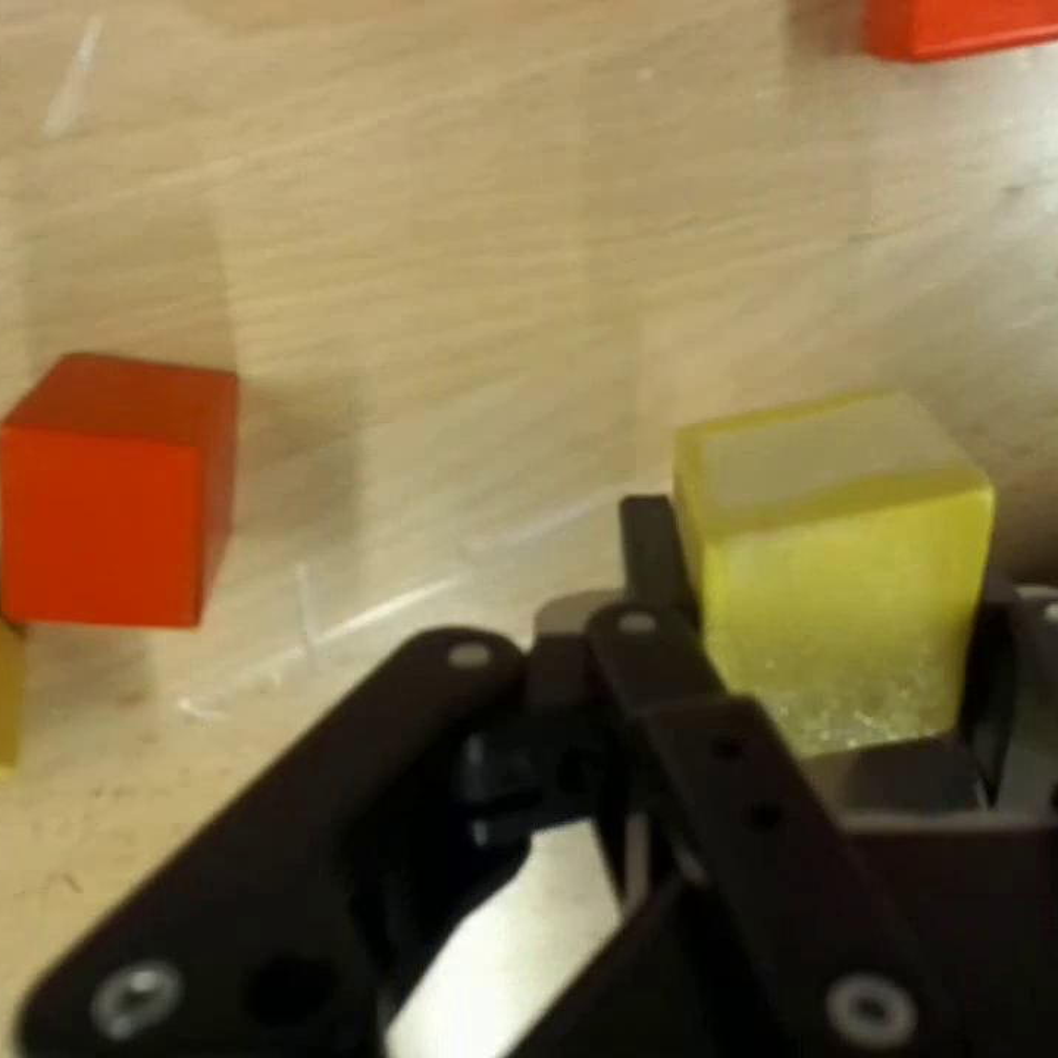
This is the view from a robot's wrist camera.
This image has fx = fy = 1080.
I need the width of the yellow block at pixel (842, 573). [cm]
I'd put it at 3.6 cm.
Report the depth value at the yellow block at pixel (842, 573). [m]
Roughly 0.131 m from the viewpoint.
